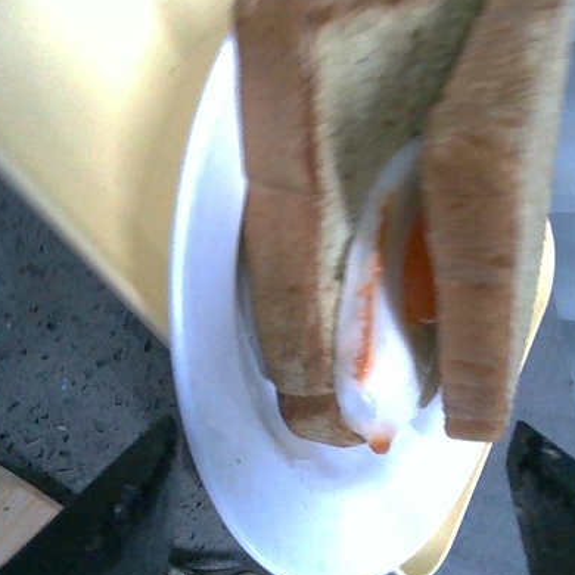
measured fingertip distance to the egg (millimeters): 59
